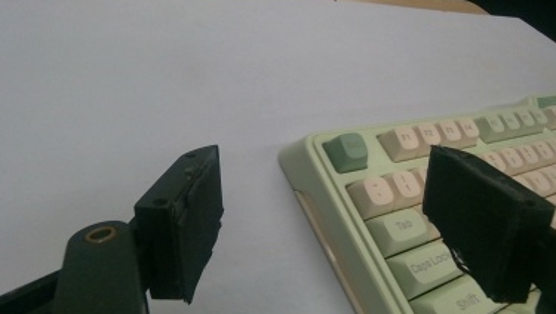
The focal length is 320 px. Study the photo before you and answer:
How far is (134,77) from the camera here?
0.706 ft

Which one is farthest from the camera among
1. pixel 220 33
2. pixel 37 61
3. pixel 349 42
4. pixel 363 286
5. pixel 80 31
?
pixel 349 42

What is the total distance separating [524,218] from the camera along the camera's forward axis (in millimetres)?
65

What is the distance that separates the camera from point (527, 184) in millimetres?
188

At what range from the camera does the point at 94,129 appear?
0.589 feet

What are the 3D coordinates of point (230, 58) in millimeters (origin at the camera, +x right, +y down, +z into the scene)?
(-37, -78, 257)

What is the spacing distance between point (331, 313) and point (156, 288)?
98 millimetres

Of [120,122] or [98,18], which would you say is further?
[98,18]

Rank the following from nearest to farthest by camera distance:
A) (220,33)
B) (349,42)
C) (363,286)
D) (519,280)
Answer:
(519,280), (363,286), (220,33), (349,42)

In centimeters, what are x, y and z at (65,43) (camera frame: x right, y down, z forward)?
(-14.2, -7.6, 22.2)

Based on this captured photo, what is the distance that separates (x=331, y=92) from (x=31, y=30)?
8.39 inches

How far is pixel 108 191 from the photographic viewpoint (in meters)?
0.157

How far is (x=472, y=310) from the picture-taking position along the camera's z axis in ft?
0.412

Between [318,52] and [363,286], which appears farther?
[318,52]

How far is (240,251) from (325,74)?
17.7 centimetres

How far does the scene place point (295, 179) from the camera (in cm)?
18.1

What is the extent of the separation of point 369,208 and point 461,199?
0.064m

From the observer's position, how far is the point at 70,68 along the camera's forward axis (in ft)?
0.677

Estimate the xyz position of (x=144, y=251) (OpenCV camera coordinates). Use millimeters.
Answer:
(-28, 20, 69)

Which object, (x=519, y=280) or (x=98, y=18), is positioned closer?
(x=519, y=280)

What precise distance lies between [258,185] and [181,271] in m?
0.112

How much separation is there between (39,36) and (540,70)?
0.545 metres

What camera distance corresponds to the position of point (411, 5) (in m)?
0.501
